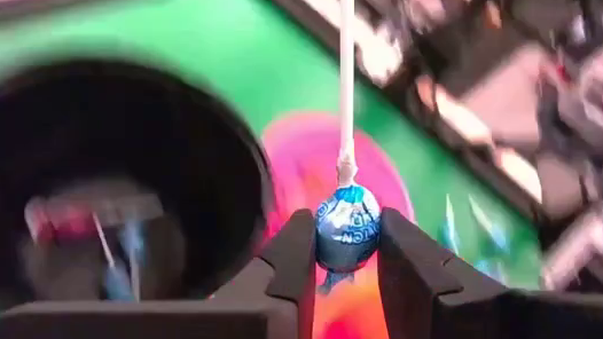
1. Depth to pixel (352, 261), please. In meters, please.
Approximately 0.097m.
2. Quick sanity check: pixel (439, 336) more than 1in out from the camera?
Yes
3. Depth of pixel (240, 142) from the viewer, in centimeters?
26.7cm, roughly.
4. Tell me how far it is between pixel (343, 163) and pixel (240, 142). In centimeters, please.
Close to 17.3cm.
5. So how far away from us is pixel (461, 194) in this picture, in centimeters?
Roughly 58.7cm.
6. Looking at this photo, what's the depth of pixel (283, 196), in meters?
Roughly 0.314m from the viewpoint.
